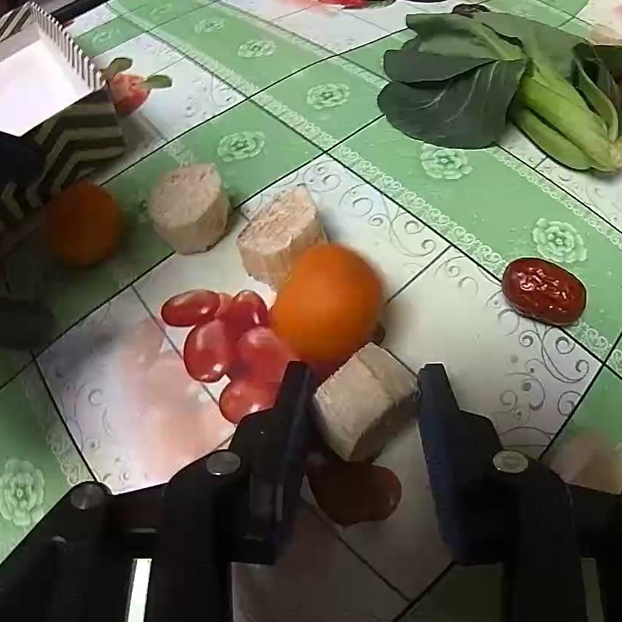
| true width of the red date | 0.8 inches |
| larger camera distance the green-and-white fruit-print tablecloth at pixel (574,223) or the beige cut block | The green-and-white fruit-print tablecloth |
